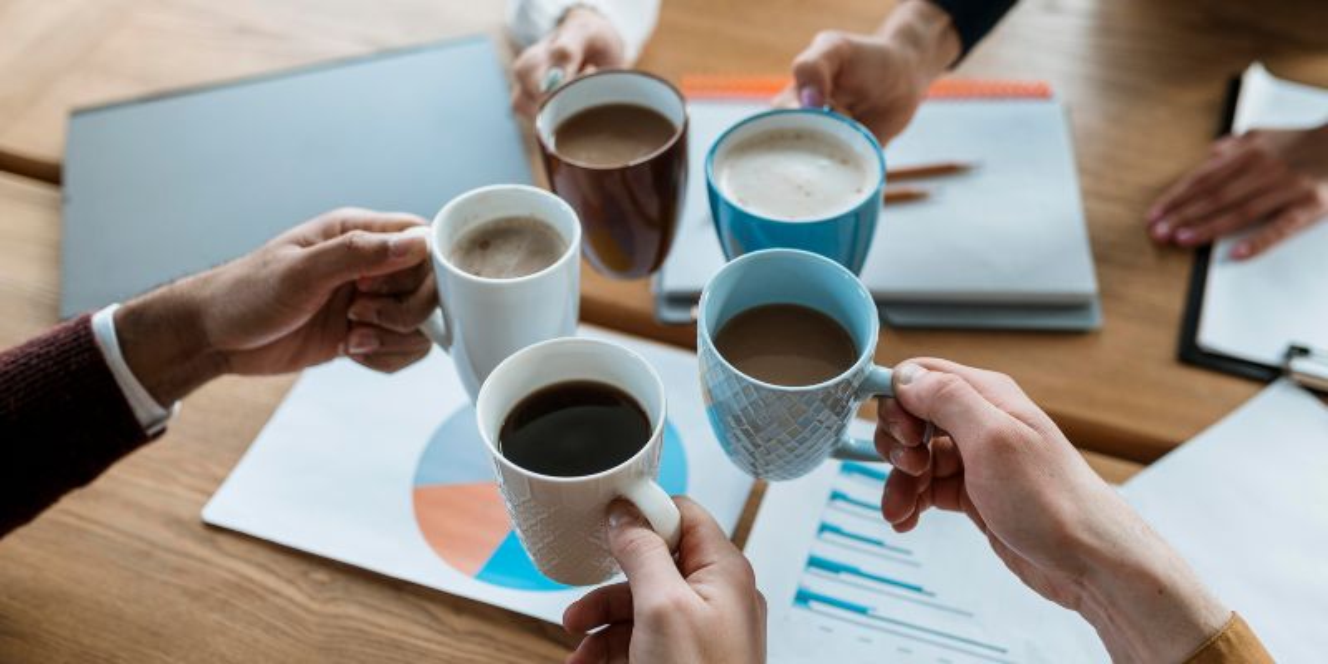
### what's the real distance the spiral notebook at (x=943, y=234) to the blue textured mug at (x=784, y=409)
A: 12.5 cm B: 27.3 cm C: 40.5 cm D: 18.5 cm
B

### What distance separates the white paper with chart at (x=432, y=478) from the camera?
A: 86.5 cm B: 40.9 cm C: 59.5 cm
A

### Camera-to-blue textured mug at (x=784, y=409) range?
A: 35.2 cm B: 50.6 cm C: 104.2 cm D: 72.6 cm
D

